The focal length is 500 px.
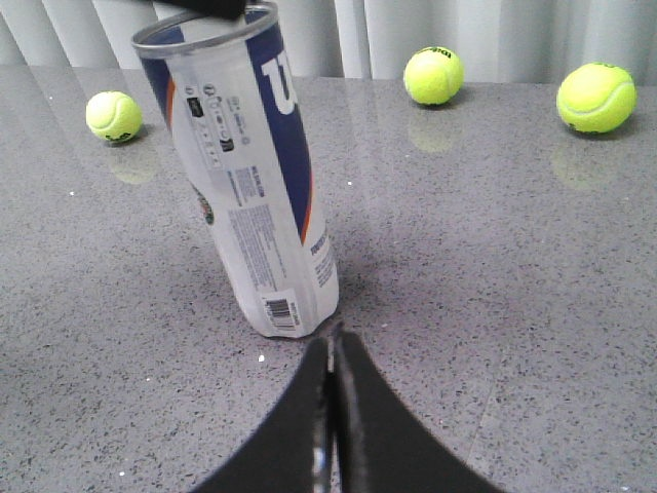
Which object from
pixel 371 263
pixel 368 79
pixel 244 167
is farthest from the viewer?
pixel 368 79

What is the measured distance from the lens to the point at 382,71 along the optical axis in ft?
2.315

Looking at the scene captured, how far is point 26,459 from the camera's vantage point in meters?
0.315

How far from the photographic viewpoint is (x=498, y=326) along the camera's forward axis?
33.7cm

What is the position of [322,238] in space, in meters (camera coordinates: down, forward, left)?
(0.003, 0.325, 0.002)

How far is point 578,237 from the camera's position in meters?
0.391

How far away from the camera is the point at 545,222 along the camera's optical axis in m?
0.412

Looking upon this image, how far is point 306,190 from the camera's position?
0.963 feet

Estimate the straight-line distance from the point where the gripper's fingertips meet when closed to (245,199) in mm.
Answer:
175

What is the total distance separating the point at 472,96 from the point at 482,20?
0.288 feet

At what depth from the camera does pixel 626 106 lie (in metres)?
0.473

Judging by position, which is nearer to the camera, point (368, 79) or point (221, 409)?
point (221, 409)

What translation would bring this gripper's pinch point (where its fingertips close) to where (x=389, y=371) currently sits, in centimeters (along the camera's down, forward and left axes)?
(5.5, 20.6, -3.8)

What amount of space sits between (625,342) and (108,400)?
33.3cm

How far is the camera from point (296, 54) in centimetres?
76.1

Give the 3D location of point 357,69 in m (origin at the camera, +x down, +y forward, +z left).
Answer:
(-0.235, 0.722, -0.046)

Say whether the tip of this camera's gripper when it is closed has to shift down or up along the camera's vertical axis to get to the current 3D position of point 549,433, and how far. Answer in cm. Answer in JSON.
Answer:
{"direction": "down", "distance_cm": 7.5}

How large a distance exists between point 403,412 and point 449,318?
0.279 metres

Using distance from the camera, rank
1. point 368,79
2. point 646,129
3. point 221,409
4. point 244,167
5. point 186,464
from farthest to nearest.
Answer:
point 368,79 → point 646,129 → point 221,409 → point 186,464 → point 244,167

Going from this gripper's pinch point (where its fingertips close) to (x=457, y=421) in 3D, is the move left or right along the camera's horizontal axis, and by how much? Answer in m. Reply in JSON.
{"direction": "right", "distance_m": 0.072}

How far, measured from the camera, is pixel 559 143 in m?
0.502

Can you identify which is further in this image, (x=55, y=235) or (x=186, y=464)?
(x=55, y=235)

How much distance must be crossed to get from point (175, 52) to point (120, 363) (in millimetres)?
236

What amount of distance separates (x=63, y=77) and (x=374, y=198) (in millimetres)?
790

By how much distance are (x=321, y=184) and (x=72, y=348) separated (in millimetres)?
269

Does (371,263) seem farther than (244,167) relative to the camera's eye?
Yes

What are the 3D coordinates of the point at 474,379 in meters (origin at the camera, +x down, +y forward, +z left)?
(0.088, 0.308, -0.091)
